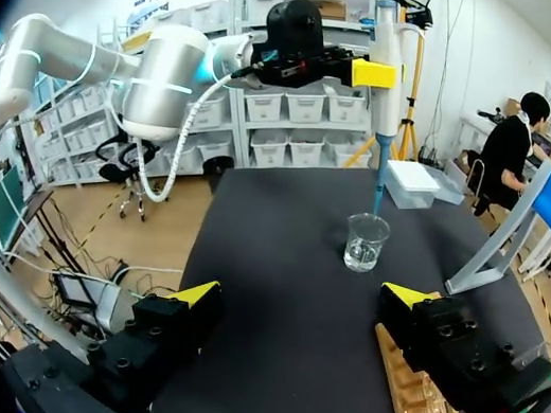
> For the surface at 132,287 and the surface at 280,303, which is farther from the camera?
the surface at 132,287
> How far back from the lens is the surface at 320,165? Round it.
around 2.0 meters
> How far away from the viewer does the surface at 309,123 sit? Round it.
around 1.7 meters
> Kindly provide the distance between the surface at 320,165 and the surface at 309,123. Round it.
around 0.4 meters
> need distance the surface at 164,153 to the surface at 291,387
Round it.
around 2.1 meters
